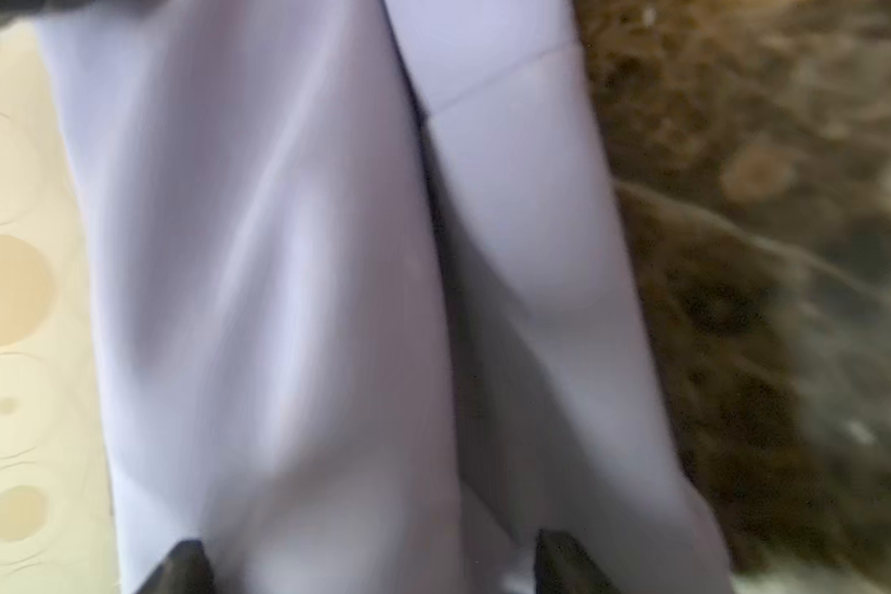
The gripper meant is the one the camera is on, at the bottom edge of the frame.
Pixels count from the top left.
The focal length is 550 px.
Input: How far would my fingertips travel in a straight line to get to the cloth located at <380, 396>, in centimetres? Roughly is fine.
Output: roughly 3 centimetres
